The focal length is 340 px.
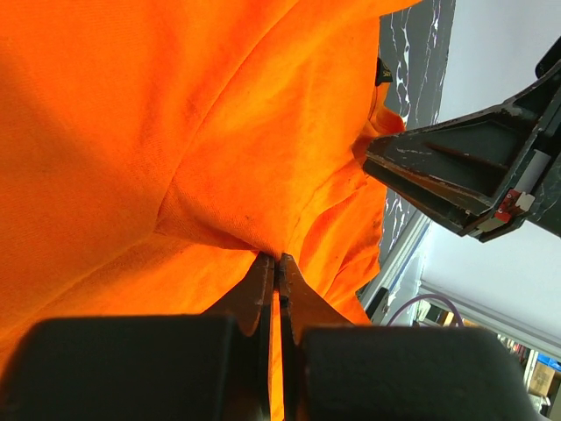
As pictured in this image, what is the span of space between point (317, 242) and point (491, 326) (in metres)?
0.630

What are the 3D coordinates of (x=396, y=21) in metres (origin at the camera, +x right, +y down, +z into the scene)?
(0.084, -0.141, 0.248)

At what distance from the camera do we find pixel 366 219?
0.308 meters

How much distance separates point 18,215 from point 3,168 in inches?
0.47

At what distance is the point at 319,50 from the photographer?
155mm

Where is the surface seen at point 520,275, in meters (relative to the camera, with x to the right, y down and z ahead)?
(0.438, 0.114, 0.621)

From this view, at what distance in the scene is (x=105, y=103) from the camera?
94 millimetres

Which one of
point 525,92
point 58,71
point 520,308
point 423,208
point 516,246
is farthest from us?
point 520,308

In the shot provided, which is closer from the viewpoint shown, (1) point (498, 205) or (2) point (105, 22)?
(2) point (105, 22)

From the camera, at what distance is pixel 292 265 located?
4.77 inches

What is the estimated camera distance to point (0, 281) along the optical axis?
8.6 cm

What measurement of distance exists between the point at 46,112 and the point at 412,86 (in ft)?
1.018

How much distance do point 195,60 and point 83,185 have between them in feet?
0.170

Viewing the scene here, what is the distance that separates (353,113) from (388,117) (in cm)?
6.4

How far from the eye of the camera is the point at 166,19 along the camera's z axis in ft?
0.325

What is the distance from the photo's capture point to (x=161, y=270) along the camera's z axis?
0.133m

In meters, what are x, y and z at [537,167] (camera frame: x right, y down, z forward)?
(0.141, -0.025, 0.187)

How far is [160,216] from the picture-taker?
0.394ft

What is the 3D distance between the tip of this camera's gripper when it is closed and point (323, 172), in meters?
0.080

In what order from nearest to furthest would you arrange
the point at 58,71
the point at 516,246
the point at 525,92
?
the point at 58,71
the point at 525,92
the point at 516,246

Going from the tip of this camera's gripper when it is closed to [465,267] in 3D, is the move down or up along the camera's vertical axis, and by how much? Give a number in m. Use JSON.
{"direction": "down", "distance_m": 0.086}

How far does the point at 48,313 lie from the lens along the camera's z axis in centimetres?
10.3

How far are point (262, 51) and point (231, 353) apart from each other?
119mm

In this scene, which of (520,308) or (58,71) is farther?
(520,308)

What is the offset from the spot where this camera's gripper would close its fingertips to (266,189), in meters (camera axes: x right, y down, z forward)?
(-0.005, -0.030, 0.002)

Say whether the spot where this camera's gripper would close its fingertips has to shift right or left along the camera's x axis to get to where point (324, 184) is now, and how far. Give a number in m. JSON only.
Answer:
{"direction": "right", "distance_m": 0.029}

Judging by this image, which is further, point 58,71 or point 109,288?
point 109,288
